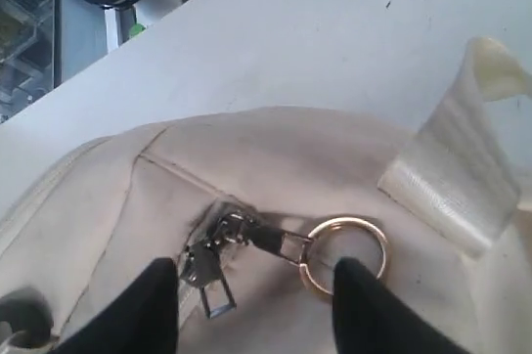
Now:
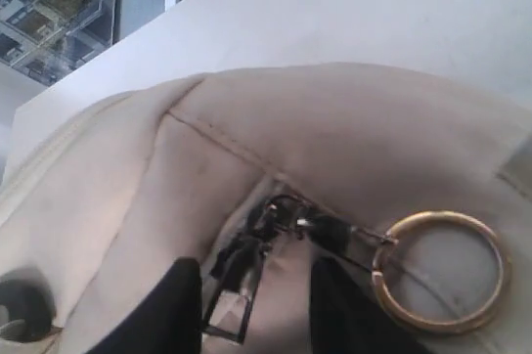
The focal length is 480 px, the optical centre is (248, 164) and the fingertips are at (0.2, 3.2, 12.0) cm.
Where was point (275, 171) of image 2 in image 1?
[225, 196]
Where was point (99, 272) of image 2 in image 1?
[89, 286]
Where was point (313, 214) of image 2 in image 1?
[254, 226]
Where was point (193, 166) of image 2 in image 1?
[162, 195]
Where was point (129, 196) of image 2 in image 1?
[112, 222]
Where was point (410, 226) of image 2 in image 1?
[324, 230]
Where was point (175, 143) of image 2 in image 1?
[148, 178]
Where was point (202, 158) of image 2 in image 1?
[170, 189]
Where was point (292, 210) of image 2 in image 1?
[239, 224]
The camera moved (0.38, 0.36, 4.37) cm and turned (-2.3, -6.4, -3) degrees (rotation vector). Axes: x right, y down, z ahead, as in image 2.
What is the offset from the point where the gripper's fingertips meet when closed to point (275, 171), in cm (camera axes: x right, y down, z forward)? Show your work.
In image 1: (225, 196)
Lens distortion: small
Without the rotation = (225, 196) rotated by (2.3, 6.4, 3) degrees = (278, 177)
Disparity in y = 177 - 171 = 6 px, too small to triangulate
Estimated depth ≈ 12.1 cm
Right of the camera = (x - centre x) × depth / focal length = (275 - 248) × 12.1 / 480 = 0.7 cm
Down from the camera = (y - centre y) × depth / focal length = (171 - 164) × 12.1 / 480 = 0.2 cm
From the fingertips = (right, down, depth) - fingertips = (0.7, 0.2, 12.1) - (0.2, 3.2, 12.0) = (0.5, -3.0, 0.1) cm
Between the fingers? no
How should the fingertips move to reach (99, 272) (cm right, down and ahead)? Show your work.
In image 1: (89, 286)
Lens distortion: small
Without the rotation = (89, 286) rotated by (2.3, 6.4, 3) degrees = (142, 256)
Disparity in x = 142 - 99 = 43 px
Pixels from centre = 142 - 248 = -106 px
Depth = (focal length × move right - pixels from centre × move ahead) / disparity = (480 × 0.38 - (-106) × 4.37) / 43 = (182.4 - (-463.22)) / 43 = 645.62 / 43 = 15.0 cm
Right of the camera = (x - centre x) × depth / focal length = (99 - 248) × 15.0 / 480 = -4.7 cm
Down from the camera = (y - centre y) × depth / focal length = (272 - 164) × 15.0 / 480 = 3.4 cm
From the fingertips = (right, down, depth) - fingertips = (-4.7, 3.4, 15.0) - (0.2, 3.2, 12.0) = (-4.9, 0.2, 3.0) cm
Between the fingers? no
